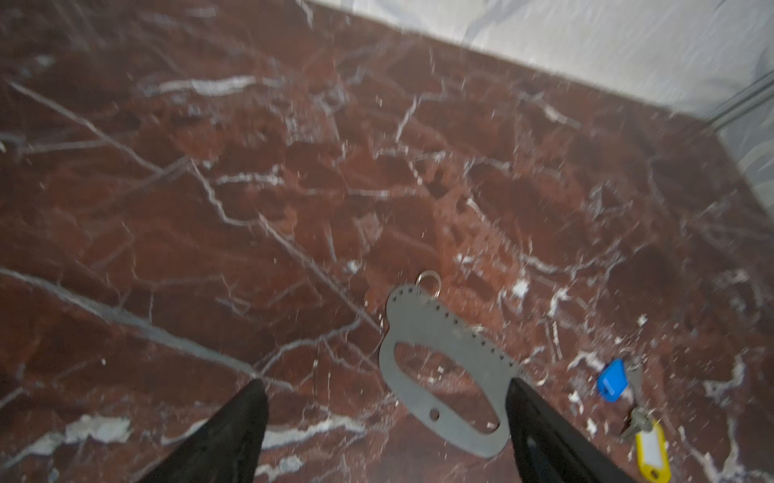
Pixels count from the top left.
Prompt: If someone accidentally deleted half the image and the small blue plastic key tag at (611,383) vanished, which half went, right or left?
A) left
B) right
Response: B) right

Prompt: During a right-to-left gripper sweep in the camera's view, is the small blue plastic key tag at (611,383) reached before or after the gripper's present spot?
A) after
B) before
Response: B) before

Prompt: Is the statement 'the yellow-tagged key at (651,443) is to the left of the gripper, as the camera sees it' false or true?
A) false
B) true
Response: A) false

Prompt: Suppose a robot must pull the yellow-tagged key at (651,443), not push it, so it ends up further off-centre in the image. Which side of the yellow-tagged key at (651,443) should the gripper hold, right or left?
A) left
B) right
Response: B) right

